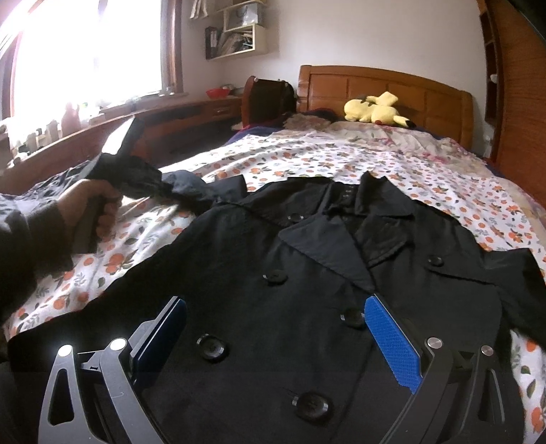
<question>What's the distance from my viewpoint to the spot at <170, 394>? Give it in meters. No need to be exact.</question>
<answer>Looks like 0.11 meters.</answer>
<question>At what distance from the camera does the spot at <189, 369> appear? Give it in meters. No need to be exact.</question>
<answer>Looks like 0.14 meters.</answer>
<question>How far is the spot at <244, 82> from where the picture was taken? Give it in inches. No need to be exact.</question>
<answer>It's about 75 inches away.</answer>
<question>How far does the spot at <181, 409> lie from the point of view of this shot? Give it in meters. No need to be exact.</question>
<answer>Its depth is about 0.10 meters.</answer>
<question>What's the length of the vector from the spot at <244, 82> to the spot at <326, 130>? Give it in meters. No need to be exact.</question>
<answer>About 1.22 meters apart.</answer>
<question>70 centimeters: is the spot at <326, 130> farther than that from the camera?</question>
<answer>Yes</answer>
